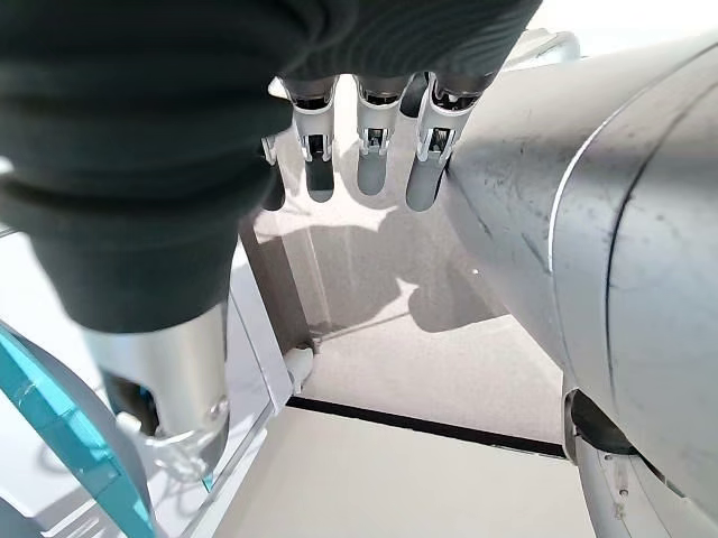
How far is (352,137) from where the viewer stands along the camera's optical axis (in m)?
0.666

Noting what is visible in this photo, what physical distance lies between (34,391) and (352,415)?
76.0 cm

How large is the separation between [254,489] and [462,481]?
49.2 centimetres

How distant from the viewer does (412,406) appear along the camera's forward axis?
92.9 cm

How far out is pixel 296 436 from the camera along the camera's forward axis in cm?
94.7

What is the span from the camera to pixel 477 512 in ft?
2.356

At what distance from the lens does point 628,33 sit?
18.10 inches

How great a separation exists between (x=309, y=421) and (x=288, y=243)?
0.519 m

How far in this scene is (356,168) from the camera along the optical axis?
0.691 meters

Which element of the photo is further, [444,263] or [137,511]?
[444,263]

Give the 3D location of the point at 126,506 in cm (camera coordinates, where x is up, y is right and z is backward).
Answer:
(-29.6, -29.1, -43.5)

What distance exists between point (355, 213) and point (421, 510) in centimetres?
64.8

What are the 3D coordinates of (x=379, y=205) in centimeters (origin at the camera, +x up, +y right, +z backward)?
(13.7, 4.8, -71.2)

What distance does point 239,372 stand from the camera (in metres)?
0.658

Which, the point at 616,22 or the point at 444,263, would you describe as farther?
the point at 444,263

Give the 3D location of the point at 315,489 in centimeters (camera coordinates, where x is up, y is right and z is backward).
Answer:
(-50.9, -9.5, -81.3)

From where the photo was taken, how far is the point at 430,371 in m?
0.862

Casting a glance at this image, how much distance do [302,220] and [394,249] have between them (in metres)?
0.219

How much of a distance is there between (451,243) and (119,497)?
2.144 ft

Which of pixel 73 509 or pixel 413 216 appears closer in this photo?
pixel 73 509

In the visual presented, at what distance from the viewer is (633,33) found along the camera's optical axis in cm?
45.8
